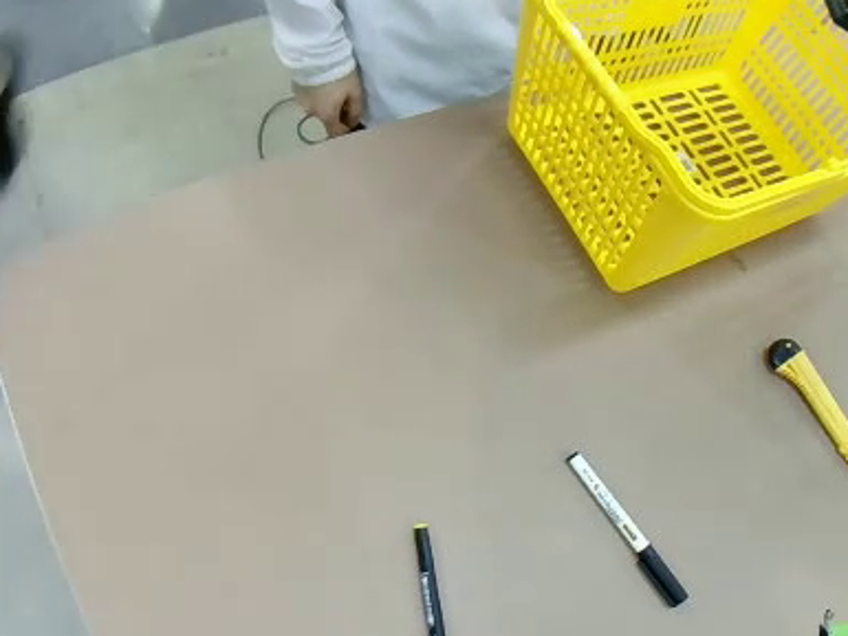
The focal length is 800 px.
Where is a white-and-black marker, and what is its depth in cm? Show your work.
Pixel: (648, 557)
Edges: (572, 453), (680, 603)
Size in pixels = √((680 - 572)² + (603 - 453)²) = 185 px
Real size ≈ 13.8 cm
Distance = focal length · real size / size in pixels = 800 · 13.8 / 185 = 59.7 cm
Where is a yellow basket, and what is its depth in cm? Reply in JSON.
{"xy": [697, 108], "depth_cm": 75.4}
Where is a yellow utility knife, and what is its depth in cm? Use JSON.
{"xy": [789, 359], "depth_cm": 66.9}
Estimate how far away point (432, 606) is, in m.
0.521
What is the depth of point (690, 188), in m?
0.466
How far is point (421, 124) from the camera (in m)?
0.657
